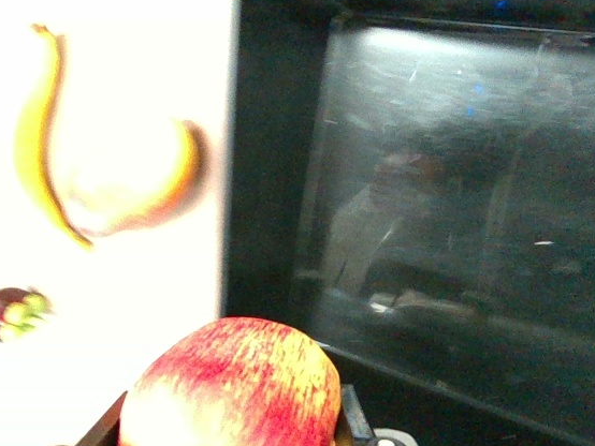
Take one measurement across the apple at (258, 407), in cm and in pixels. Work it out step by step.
Real size: about 6.7 cm
Opposite edges: (122, 407), (339, 407)
Size in the image = 339 - 122 = 217 px
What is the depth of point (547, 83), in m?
0.196
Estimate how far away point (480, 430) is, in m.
0.262
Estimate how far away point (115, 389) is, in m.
0.463
